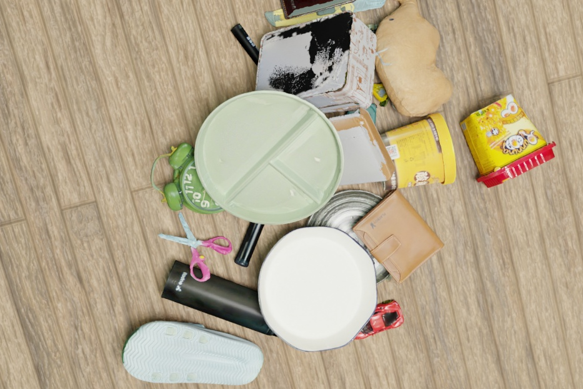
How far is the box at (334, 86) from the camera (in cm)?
89.7
